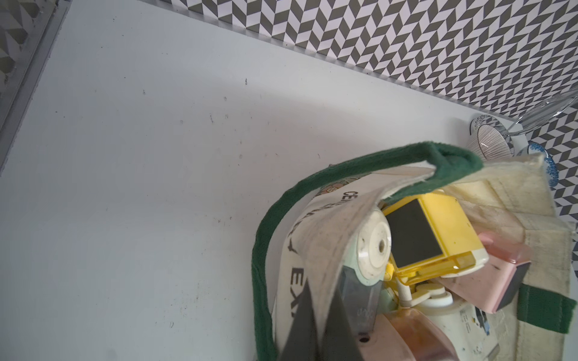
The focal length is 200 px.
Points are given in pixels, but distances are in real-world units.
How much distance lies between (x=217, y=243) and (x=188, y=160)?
12.1cm

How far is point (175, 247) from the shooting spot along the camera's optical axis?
0.26 meters

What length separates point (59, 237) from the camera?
0.724 ft

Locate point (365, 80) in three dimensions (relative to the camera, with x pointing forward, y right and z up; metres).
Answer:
(0.486, 0.166, 0.233)

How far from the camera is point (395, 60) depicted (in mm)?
466

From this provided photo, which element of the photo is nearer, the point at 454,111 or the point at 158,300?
the point at 158,300

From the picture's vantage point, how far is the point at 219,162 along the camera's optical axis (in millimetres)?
308

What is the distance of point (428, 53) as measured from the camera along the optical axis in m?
0.46

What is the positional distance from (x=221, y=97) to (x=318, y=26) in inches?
9.21

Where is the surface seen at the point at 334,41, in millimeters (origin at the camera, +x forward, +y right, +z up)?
(424, 80, 281)

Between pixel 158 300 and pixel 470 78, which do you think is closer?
pixel 158 300

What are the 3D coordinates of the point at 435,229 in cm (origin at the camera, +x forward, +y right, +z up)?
(18.3, 12.5, -3.9)

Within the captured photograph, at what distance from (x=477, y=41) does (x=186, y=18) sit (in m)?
0.59

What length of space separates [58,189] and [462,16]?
694 mm

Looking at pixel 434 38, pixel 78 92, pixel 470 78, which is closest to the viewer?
pixel 78 92

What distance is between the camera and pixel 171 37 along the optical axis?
348mm

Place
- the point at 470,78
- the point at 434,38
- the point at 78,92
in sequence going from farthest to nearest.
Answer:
the point at 470,78, the point at 434,38, the point at 78,92

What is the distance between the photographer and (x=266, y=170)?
33.1 cm

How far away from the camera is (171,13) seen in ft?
1.19

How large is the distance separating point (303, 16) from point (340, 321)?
46.3cm

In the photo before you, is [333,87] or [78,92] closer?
[78,92]

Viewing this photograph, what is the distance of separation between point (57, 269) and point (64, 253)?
0.01 metres

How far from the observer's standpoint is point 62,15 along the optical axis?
297mm
